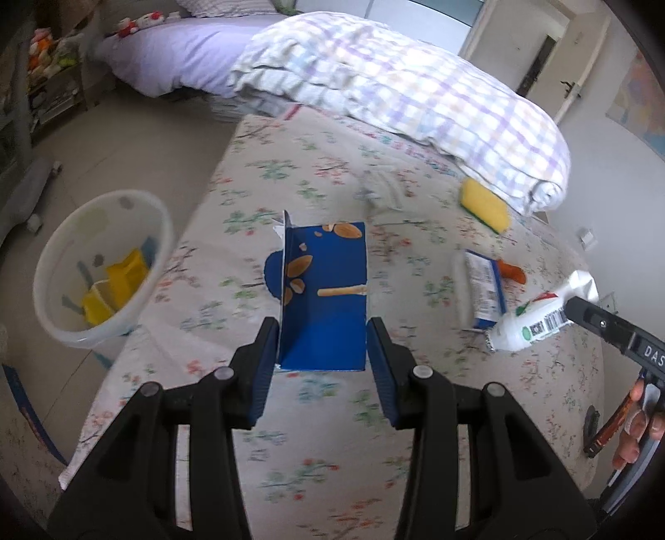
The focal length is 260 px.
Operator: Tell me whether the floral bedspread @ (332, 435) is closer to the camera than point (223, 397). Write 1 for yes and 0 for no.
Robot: 0
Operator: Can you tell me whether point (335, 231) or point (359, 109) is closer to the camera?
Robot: point (335, 231)
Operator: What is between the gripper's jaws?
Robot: A blue box
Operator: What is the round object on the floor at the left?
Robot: It is a whitish bin with yellow items inside.
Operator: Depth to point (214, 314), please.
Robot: 175 millimeters
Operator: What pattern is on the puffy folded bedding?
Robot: Checked, in purple and white
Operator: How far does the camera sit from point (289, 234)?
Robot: 159 millimeters
